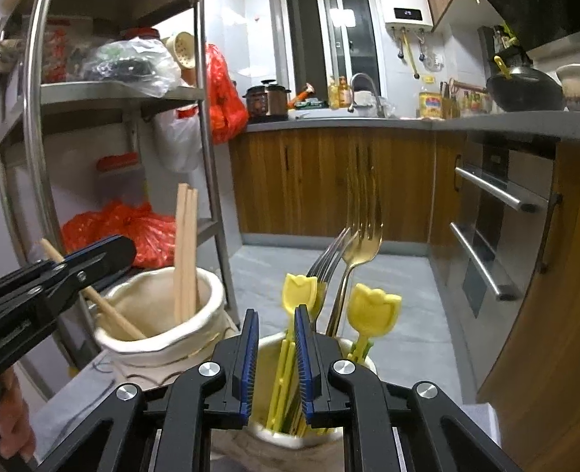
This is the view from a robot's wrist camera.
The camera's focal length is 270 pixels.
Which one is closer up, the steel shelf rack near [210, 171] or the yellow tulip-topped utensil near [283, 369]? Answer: yellow tulip-topped utensil
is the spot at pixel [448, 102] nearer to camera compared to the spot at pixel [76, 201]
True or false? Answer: false
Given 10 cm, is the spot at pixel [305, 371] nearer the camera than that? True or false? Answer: true
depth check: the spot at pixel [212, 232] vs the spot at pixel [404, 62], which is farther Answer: spot at pixel [404, 62]
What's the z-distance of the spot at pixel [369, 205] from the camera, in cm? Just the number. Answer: 16.5
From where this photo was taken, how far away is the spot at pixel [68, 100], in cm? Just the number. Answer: 32.5
